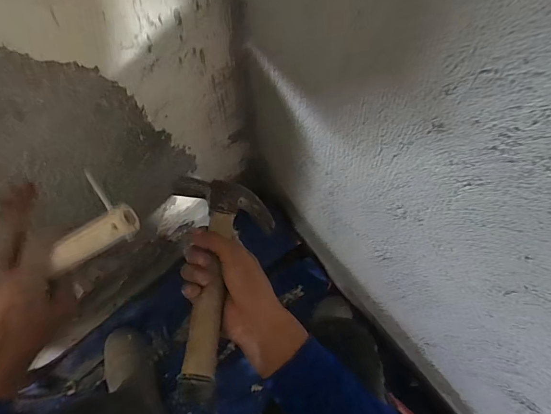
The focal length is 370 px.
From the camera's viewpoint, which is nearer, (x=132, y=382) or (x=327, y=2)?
(x=327, y=2)

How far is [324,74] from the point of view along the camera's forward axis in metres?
0.38

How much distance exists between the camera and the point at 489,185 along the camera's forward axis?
0.29 meters

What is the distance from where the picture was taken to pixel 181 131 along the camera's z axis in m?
0.54

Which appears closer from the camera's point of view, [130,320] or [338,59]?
[338,59]

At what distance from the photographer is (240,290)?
1.205 ft

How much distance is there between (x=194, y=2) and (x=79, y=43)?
123mm

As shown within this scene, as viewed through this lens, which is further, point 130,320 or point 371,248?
point 130,320

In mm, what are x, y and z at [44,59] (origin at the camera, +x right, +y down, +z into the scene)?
(-205, -130, 329)

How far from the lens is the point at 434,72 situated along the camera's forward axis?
26.6cm

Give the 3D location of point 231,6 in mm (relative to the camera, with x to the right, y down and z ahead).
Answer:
(-49, -222, 417)

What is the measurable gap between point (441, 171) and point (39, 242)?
1.221 feet

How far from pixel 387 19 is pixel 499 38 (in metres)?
0.09

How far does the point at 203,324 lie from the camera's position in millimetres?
356

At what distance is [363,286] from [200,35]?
0.52 metres

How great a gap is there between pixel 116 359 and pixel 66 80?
2.236ft

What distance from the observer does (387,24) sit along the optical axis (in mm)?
278

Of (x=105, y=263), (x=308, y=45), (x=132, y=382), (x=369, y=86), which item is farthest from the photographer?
(x=132, y=382)

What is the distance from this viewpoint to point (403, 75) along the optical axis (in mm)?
293

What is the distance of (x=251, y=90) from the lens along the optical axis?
559mm

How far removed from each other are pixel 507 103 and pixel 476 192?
0.09m

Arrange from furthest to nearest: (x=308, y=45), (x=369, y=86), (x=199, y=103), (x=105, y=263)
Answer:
1. (x=105, y=263)
2. (x=199, y=103)
3. (x=308, y=45)
4. (x=369, y=86)

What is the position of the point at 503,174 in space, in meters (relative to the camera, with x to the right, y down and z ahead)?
(0.166, -0.023, 0.270)
